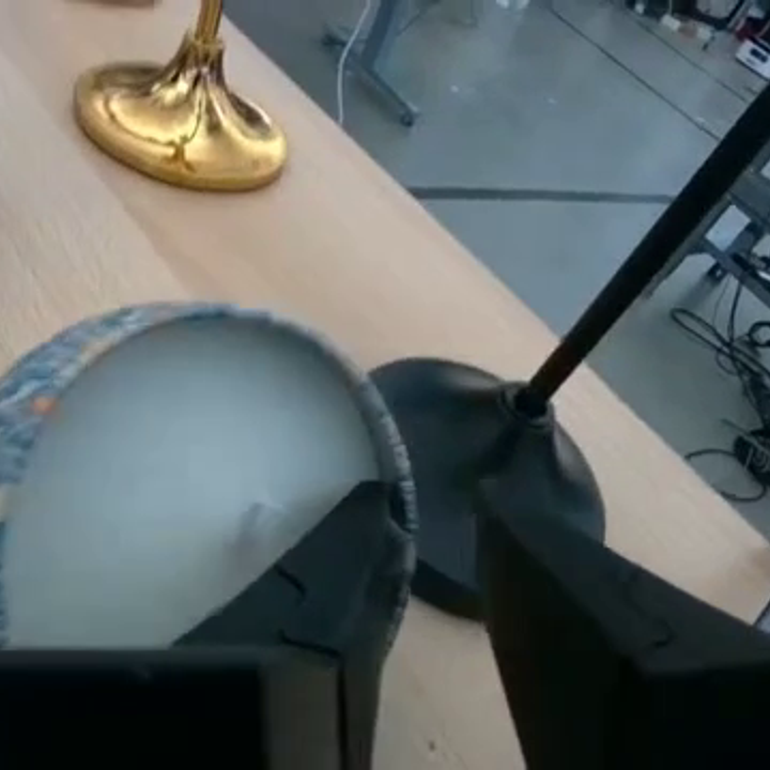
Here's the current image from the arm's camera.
(1) Compared with the jaws, is the blue patterned candle tin at (167, 471) on the left or the right?
[1] left
[2] right
Solution: [1]
(2) What's the distance from my viewpoint to the blue patterned candle tin at (167, 471)?
[1] 9 cm
[2] 5 cm
Solution: [1]
